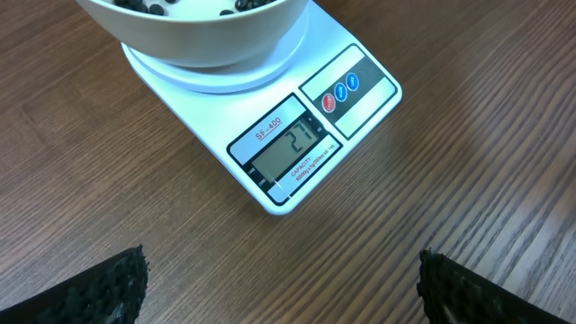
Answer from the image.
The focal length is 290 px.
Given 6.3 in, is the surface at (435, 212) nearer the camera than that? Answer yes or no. no
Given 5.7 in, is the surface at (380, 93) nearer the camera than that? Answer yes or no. no
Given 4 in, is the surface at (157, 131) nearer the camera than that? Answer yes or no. no
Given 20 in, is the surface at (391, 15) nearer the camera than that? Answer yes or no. yes
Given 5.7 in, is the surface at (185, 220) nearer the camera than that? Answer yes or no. no
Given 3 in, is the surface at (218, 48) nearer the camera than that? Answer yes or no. no
